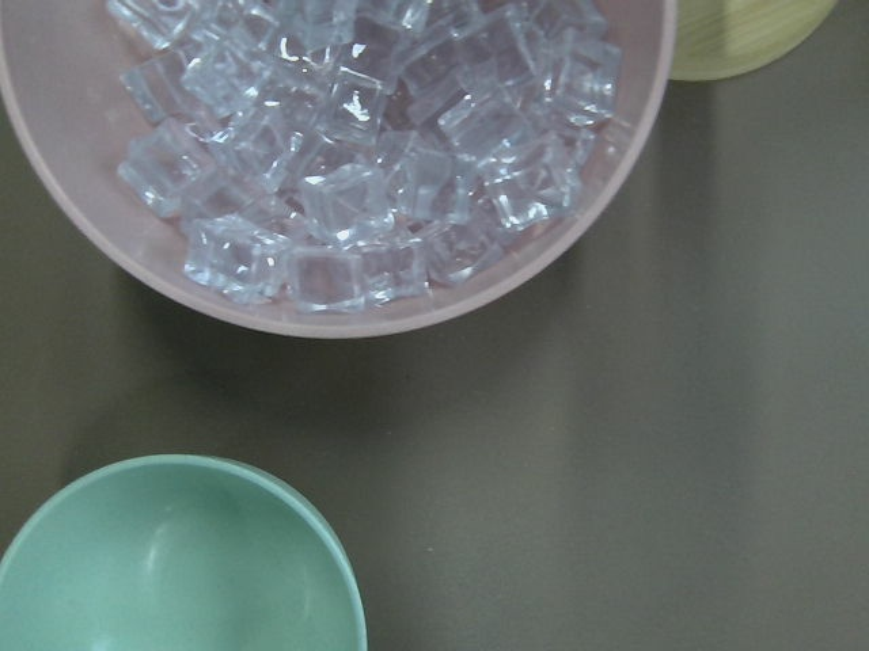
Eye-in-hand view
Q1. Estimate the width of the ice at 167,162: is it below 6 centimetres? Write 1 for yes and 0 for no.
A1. 1

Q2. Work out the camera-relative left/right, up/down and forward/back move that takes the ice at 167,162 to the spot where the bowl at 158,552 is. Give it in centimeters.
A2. Left: 3 centimetres, down: 16 centimetres, forward: 6 centimetres

